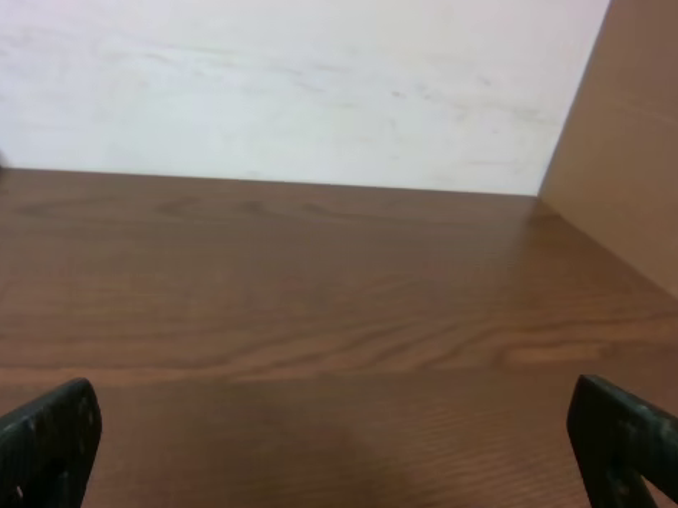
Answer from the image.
**Question:** What's the distance from my viewpoint to the spot at (280, 309), in meters?
**Answer:** 0.380 m.

**Question:** The spot at (312, 139) — depth, in meters?
**Answer:** 0.584 m.

**Question:** Could you check if the spot at (619, 29) is closer to the camera than 1 m? True or false?
**Answer:** True.

**Question:** Depth estimate for the spot at (410, 223), please. Answer in meters.
**Answer:** 0.562 m.

**Question:** Depth of the spot at (99, 108) from the viewer, in meters?
**Answer:** 0.506 m.

**Question:** What's the z-distance of the spot at (263, 203) from the camera, in meters?
**Answer:** 0.542 m.

**Question:** i need the depth for the spot at (231, 82)
Answer in meters.
**Answer:** 0.525 m.

